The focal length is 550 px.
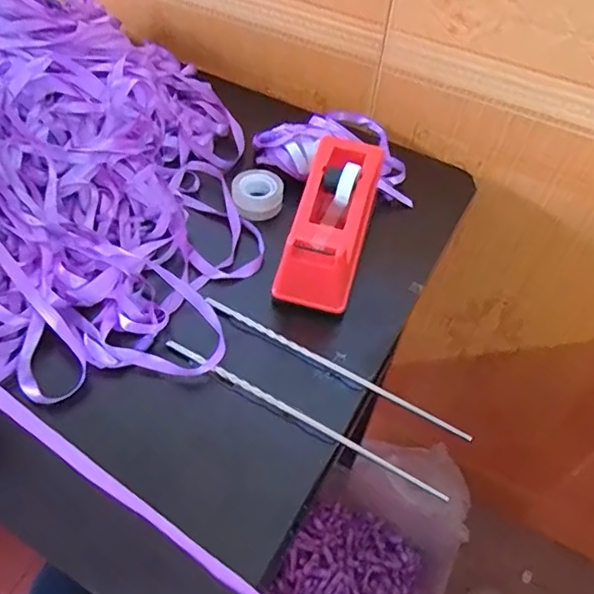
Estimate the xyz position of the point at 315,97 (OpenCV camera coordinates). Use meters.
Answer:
(0.022, -0.241, 0.654)

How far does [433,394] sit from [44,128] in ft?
2.505

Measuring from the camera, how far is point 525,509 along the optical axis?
1.045m

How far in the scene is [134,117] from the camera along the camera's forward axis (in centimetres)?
52.2

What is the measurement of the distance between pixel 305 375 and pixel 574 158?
370 millimetres

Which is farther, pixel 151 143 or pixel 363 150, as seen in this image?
pixel 151 143

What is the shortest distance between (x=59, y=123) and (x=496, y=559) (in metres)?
1.075

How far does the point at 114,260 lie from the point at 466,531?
34.56 inches

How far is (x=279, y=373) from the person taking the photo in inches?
16.48

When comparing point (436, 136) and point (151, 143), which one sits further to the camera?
point (436, 136)

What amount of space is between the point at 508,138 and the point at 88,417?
484 mm

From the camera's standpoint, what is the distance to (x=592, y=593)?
3.349 ft

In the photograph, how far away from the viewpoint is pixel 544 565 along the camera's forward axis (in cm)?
105.4

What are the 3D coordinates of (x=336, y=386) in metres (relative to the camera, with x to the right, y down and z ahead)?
(0.029, 0.066, 0.406)

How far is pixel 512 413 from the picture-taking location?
996 mm

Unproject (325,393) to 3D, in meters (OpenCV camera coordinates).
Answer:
(0.021, 0.071, 0.404)

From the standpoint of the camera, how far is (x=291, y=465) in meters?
0.362

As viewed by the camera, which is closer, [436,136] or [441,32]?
[441,32]

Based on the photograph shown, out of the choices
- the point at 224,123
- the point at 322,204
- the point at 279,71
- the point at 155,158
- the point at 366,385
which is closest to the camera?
the point at 366,385

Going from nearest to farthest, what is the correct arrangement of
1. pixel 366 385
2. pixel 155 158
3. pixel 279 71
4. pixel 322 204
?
pixel 366 385 < pixel 322 204 < pixel 155 158 < pixel 279 71

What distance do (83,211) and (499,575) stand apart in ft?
3.401

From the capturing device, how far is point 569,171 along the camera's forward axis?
1.857ft

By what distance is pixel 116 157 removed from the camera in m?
0.496
